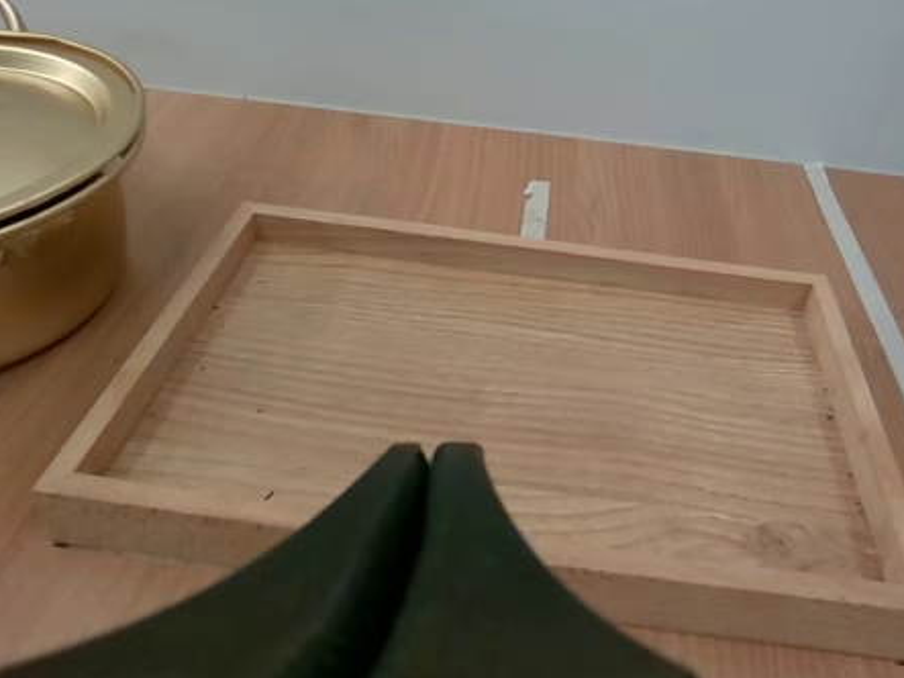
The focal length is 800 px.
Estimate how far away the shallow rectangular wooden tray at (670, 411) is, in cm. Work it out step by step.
Real span ≈ 26.1 cm
Opposite edges: (120, 373), (899, 472)
Span in the image = √((899 − 120)² + (472 − 373)²) = 785 px
Distance from the camera = focal length × real span ÷ span in the image = 800 × 26.1 ÷ 785 = 26.6 cm
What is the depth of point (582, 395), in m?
0.298
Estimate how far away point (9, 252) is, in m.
0.260
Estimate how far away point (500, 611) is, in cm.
6.8
